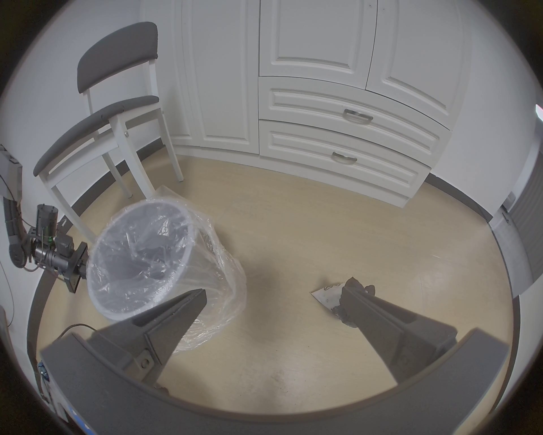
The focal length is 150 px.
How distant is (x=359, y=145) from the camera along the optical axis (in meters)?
0.497

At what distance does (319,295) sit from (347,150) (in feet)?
1.802

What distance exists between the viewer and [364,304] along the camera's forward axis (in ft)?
0.213

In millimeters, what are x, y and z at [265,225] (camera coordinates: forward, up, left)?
(522, -28, 21)

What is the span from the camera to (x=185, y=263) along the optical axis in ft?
0.565

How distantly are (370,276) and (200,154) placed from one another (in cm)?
107.4

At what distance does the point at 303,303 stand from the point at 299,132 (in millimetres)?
620

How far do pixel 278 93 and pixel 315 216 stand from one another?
504 millimetres

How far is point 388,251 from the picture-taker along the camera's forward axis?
1.485ft

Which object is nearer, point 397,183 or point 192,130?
point 397,183

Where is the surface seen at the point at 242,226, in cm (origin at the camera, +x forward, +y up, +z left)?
(51.8, -3.1, 10.4)

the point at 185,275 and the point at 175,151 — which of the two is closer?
the point at 185,275

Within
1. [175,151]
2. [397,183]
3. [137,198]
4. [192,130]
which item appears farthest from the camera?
[175,151]

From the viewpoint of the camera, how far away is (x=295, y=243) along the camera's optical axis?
1.563 ft

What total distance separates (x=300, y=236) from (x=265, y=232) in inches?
4.70

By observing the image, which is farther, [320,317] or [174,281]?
[320,317]

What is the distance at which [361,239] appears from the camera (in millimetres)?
488

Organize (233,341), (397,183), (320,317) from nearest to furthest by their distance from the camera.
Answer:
(233,341)
(320,317)
(397,183)

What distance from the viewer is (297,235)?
0.497 meters

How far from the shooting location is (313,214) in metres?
0.564

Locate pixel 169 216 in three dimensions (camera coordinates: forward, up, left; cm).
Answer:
(23.4, 0.3, 18.6)

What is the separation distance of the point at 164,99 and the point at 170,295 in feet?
3.454

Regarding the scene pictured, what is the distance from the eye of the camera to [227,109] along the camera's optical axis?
575 millimetres
